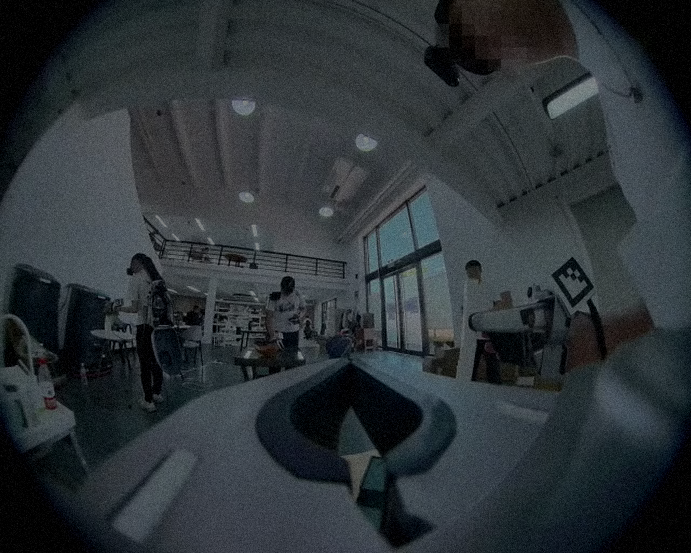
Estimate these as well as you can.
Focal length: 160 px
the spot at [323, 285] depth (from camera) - 6.41 m
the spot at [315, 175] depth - 5.13 m
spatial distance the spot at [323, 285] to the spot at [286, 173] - 4.45 m
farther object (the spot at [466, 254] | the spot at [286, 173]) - The spot at [286, 173]
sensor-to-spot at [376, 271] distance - 5.55 m
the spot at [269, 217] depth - 6.21 m
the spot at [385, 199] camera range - 4.72 m
